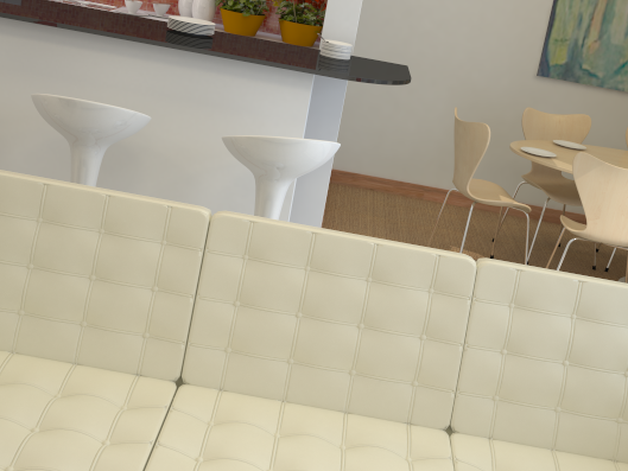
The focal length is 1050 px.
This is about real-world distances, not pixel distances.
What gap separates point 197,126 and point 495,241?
2607 millimetres

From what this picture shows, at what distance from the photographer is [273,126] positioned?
438 centimetres

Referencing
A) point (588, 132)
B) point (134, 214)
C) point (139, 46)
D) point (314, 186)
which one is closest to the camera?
point (134, 214)

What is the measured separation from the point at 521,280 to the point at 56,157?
7.43ft

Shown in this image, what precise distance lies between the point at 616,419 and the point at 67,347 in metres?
1.59

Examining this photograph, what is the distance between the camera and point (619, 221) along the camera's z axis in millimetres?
5404

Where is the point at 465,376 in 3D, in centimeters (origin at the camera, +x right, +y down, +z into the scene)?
(44, 40, 303)

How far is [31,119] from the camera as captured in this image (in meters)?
4.42

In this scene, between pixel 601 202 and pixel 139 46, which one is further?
pixel 601 202

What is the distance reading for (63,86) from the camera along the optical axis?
4377mm

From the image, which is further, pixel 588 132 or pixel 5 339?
pixel 588 132

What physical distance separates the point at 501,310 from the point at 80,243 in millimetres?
1227

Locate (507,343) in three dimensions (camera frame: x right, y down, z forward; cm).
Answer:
(56, 31, 304)

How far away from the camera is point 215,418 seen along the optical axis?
2910mm

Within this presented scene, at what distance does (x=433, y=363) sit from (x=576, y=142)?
4.09 metres

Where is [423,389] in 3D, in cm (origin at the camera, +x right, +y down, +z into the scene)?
(31, 44, 304)

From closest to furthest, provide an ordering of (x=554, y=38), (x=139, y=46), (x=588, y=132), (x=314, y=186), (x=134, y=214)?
(x=134, y=214)
(x=139, y=46)
(x=314, y=186)
(x=588, y=132)
(x=554, y=38)

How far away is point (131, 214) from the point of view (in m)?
3.03

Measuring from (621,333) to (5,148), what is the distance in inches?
106

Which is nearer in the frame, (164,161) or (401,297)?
(401,297)

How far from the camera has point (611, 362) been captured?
303 centimetres

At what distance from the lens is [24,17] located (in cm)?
420

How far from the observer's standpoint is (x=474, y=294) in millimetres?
3030
